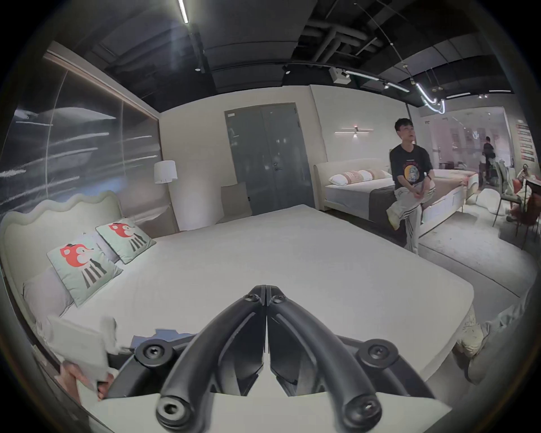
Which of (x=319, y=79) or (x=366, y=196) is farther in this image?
(x=319, y=79)

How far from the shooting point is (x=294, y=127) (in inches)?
112.20

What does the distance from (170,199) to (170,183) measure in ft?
1.053

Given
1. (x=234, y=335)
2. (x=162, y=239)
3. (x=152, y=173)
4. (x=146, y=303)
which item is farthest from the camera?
(x=152, y=173)

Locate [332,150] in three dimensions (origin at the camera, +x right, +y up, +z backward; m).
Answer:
(1.315, 1.406, -3.028)

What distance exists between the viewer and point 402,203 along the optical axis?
1010mm

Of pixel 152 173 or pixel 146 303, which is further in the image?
pixel 152 173

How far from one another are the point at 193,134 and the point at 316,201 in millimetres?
2802

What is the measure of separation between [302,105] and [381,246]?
10.896 ft

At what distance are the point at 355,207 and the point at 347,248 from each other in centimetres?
172.4

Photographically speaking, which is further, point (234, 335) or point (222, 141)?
point (222, 141)

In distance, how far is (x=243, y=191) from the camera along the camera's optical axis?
2119mm

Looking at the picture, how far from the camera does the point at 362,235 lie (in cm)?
63.4

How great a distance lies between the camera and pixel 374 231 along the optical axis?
169.6 cm

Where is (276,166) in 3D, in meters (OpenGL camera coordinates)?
(0.111, 0.970, -2.968)

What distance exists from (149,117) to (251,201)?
2.645 meters

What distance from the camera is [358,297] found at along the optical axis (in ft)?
1.063

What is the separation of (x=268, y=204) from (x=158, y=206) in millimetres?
2020

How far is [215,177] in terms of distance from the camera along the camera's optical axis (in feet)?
9.269

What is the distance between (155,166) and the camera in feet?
6.161

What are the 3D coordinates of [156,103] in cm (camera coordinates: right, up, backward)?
(-246.4, 246.1, -229.0)

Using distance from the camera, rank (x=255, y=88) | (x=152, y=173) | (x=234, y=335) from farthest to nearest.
(x=255, y=88)
(x=152, y=173)
(x=234, y=335)

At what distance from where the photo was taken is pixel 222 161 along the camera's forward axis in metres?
2.793
